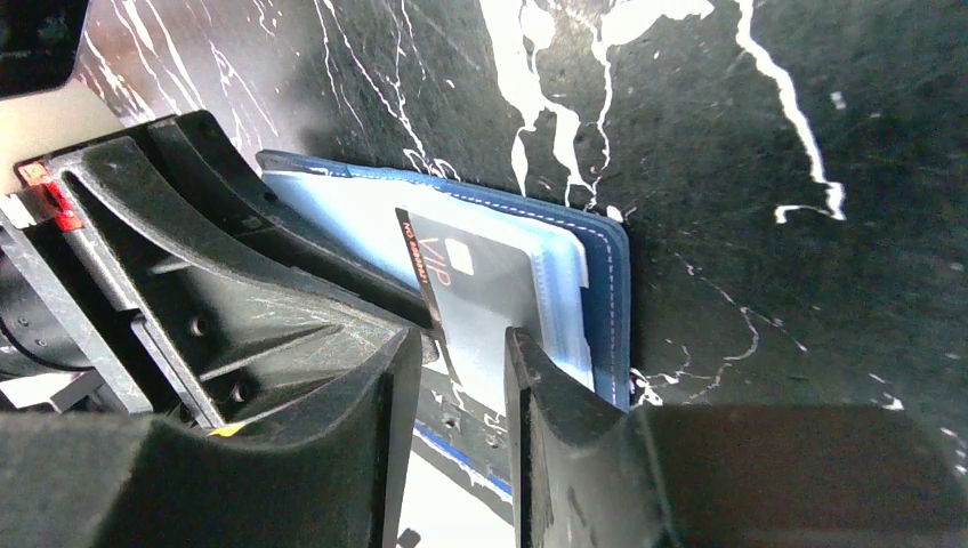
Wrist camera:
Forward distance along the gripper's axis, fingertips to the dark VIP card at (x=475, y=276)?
1.2 centimetres from the fingertips.
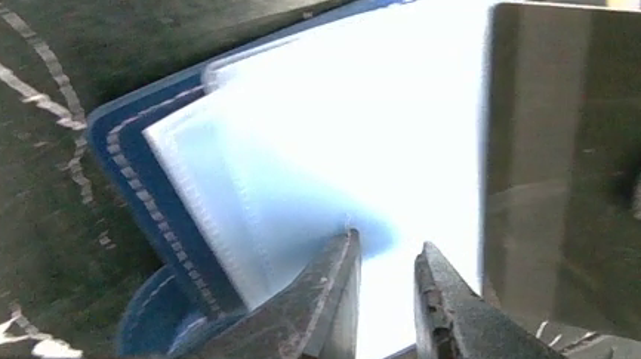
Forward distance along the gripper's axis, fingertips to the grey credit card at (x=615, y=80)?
1.3 centimetres from the fingertips.
